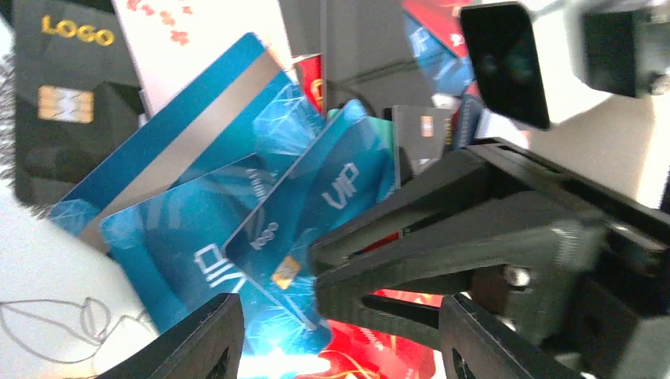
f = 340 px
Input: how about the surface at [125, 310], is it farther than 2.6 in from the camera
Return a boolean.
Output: True
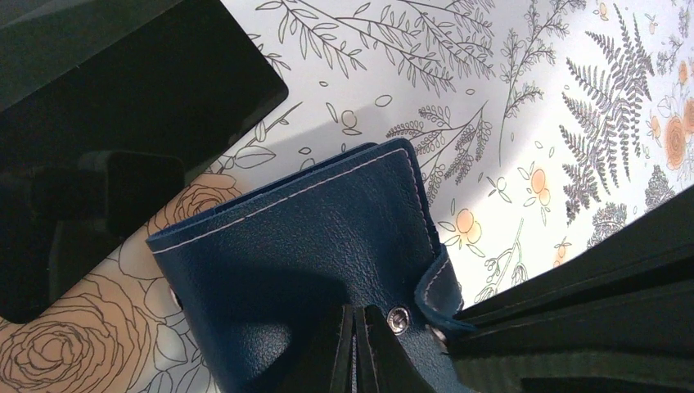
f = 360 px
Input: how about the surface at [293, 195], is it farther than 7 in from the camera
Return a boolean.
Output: False
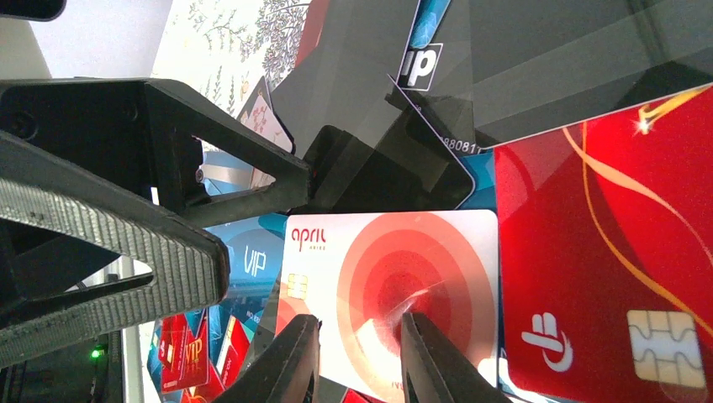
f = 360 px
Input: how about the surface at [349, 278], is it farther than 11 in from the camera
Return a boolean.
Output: False
